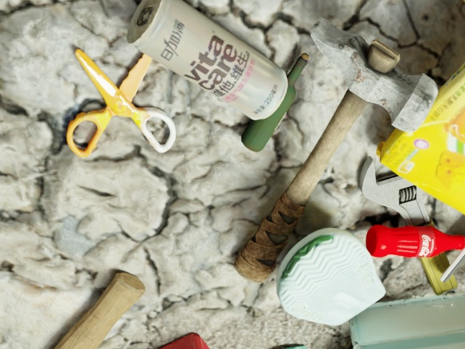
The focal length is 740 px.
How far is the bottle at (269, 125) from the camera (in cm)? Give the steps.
Edges: (309, 56), (246, 147)
Actual size across the line of sight ≈ 10.4 cm
Apparent size = √((309 - 246)² + (147 - 56)²) = 111 px
Depth = focal length · actual size / apparent size = 740 · 10.4 / 111 = 69.3 cm
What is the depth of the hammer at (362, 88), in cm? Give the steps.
Edges: (344, 31), (260, 282)
Actual size across the line of sight ≈ 25.8 cm
Apparent size = √((344 - 260)² + (282 - 31)²) = 265 px
Depth = focal length · actual size / apparent size = 740 · 25.8 / 265 = 72.0 cm
